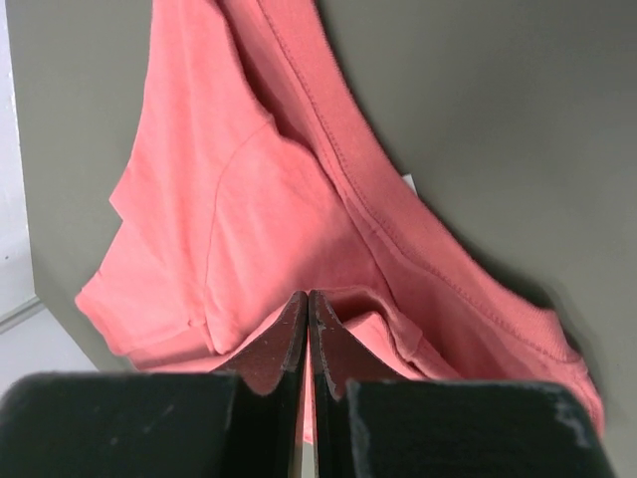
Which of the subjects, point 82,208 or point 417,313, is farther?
point 82,208

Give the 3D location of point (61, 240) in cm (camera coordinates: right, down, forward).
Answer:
(-35.1, -0.3, 52.6)

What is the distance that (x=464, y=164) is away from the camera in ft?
0.469

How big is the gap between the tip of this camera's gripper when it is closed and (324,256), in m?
0.061

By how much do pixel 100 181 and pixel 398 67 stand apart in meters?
0.306

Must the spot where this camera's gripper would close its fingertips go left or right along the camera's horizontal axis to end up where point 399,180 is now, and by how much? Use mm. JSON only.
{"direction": "right", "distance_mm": 37}

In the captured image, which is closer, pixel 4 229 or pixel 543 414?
pixel 543 414

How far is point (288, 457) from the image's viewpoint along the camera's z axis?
6.2cm

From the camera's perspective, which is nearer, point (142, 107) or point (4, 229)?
point (142, 107)

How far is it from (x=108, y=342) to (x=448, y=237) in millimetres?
616

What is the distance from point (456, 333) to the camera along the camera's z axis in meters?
0.181

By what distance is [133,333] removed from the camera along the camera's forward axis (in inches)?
20.32

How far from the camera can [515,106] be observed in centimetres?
12.3

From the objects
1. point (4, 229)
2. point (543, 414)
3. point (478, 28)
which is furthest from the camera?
point (4, 229)

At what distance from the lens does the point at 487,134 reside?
0.436 feet

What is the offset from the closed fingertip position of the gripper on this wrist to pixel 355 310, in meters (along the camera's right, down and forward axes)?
(0.022, 0.013, 0.043)

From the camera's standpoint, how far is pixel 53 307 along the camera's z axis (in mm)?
842

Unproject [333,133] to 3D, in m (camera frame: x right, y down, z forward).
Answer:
(0.007, -0.046, 0.166)

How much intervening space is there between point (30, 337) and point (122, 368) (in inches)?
13.95

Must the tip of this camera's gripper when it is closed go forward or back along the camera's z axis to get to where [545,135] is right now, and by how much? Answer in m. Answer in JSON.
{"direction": "back", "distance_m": 0.027}

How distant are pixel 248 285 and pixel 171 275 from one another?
74 millimetres

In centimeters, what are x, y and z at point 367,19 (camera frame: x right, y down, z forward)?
(1.7, -7.9, 13.7)

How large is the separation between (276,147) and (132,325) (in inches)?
16.29

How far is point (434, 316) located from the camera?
0.605 ft

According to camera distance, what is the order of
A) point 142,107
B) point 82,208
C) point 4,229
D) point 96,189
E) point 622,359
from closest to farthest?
point 622,359, point 142,107, point 96,189, point 82,208, point 4,229

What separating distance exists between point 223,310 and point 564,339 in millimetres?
223

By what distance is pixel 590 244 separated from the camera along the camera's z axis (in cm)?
13.0
